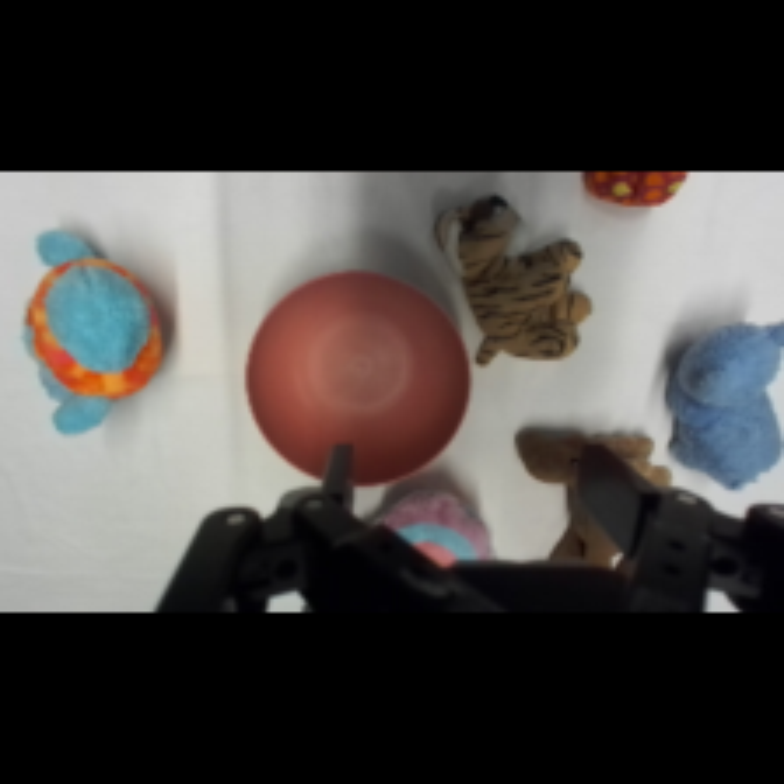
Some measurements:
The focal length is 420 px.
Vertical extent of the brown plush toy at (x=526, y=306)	82 mm
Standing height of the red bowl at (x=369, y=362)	53 mm
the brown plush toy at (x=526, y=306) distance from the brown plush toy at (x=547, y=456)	150 mm
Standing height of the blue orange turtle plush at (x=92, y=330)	94 mm
